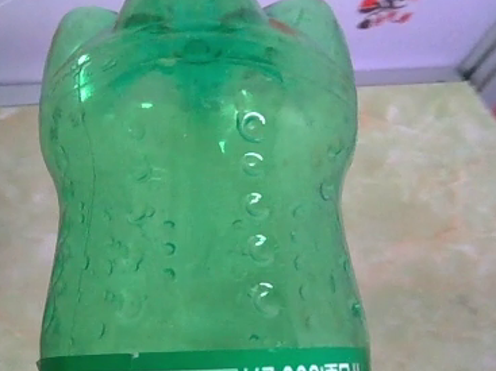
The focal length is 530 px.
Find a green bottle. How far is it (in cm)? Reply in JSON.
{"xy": [206, 362], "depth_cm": 6.8}
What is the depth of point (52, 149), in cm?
9.0
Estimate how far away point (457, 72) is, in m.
0.58
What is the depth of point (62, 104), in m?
0.09
